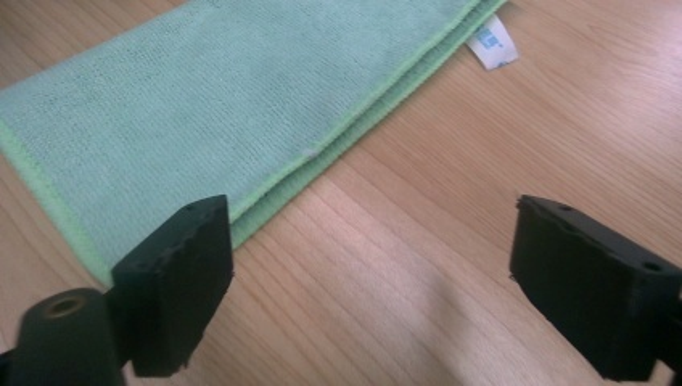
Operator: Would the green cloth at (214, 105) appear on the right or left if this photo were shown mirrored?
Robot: right
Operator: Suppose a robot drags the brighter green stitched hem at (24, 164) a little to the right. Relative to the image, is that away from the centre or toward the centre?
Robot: toward the centre
